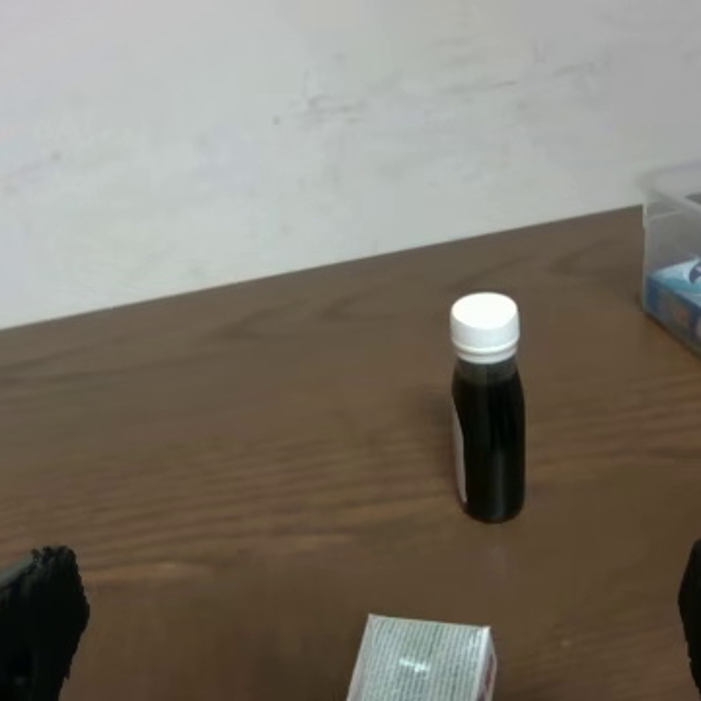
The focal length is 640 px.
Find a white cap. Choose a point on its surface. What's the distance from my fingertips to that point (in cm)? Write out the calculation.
Where the fingertips would meet: at (360, 575), depth ≈ 9.5 cm
White cap: at (485, 312), depth ≈ 27.6 cm
Forward = object depth - fingertip depth = 27.6 - 9.5 = 18.1 cm
Right of the fingertips ≈ 5.3 cm
Down from the fingertips ≈ -5.1 cm
Straight-line distance = √(forward² + right² + down²) = √(18.1² + 5.3² + (-5.1)²) = 19.5 cm
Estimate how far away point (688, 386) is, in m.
0.391
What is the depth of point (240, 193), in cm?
57.6
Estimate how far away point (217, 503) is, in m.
0.359
